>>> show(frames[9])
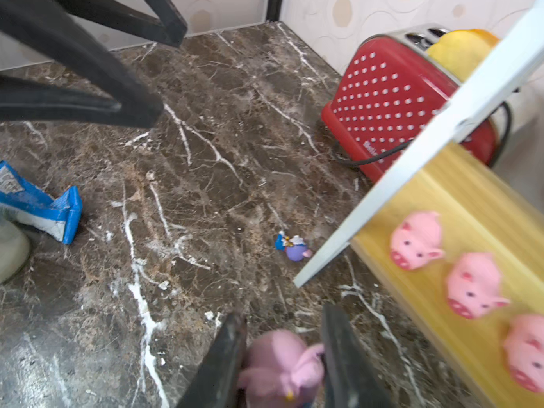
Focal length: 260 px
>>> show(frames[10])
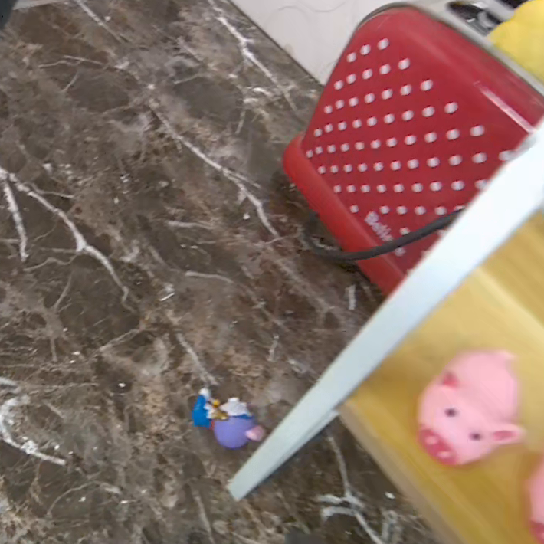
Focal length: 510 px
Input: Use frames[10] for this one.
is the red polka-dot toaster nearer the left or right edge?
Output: Right.
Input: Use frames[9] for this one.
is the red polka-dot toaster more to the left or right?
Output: Right.
